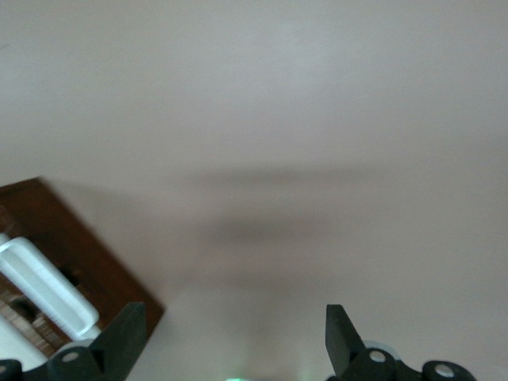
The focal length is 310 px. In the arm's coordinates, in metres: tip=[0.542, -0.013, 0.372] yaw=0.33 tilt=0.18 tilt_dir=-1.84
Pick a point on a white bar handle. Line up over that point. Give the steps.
White bar handle: at (44, 287)
Spot straight below the gripper: (270, 156)
Error right in the picture ≈ -0.304 m
Error up in the picture ≈ -0.151 m
Picture right, in the arm's axes = (cos(yaw), sin(yaw)) = (cos(0.33), sin(0.33)) = (0.946, 0.324)
Picture up, in the arm's axes = (-sin(yaw), cos(yaw)) = (-0.324, 0.946)
Move = error right · picture right + error up · picture up = -0.304 · (0.946, 0.324) + (-0.151) · (-0.324, 0.946) = (-0.239, -0.241) m
Target = tip + move = (0.542, -0.013) + (-0.239, -0.241) = (0.303, -0.254) m
Length of the move = √((-0.239)² + (-0.241)²) = 0.339 m
Lined up before moving (within 0.02 m)? 0.339 ≥ 0.02, so no
